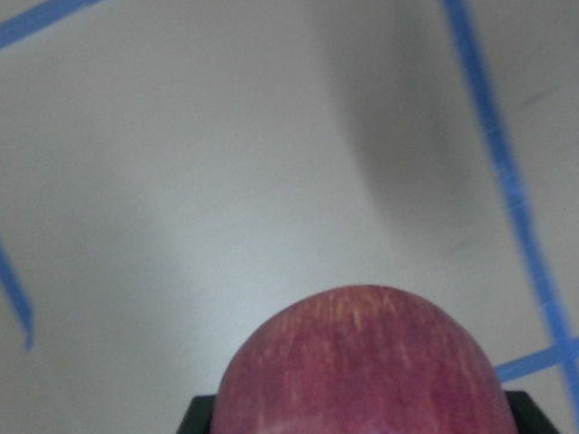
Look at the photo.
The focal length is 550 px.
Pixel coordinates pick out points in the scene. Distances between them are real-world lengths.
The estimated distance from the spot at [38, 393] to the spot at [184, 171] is 5.8 inches.
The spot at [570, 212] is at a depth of 9.9 inches.
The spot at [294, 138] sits 10.1 inches from the camera.
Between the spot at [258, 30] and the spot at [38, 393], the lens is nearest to the spot at [258, 30].
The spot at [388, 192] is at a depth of 10.1 inches.
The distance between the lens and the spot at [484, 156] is 9.8 inches.
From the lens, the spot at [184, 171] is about 10.4 inches away.
